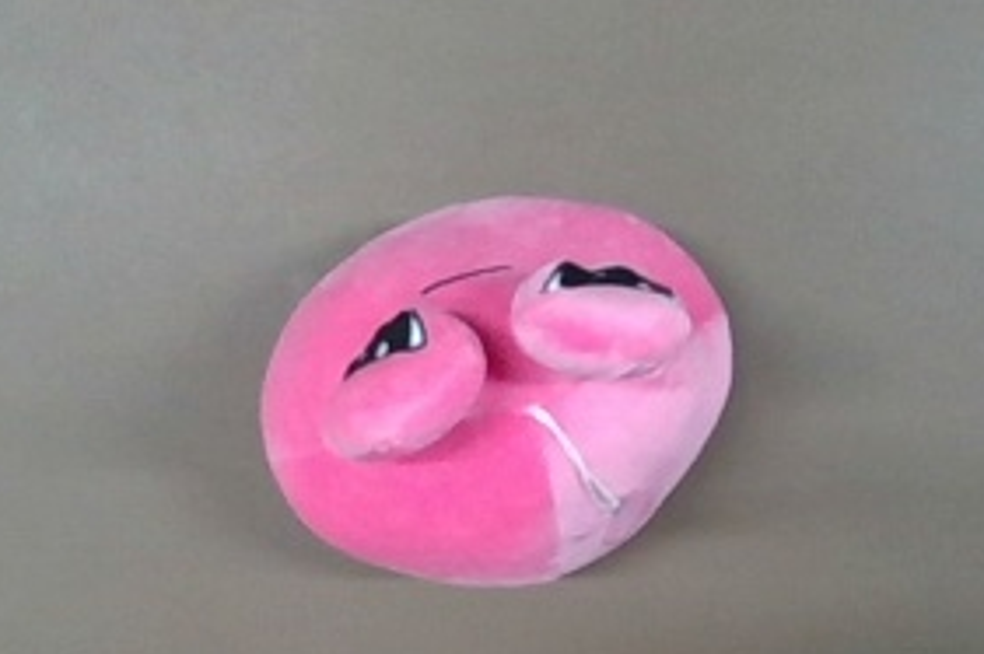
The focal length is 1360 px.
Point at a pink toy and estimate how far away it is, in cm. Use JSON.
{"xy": [488, 393], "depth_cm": 46.4}
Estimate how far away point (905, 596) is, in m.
0.61
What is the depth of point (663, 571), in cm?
61.3
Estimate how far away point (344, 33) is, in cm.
59.2
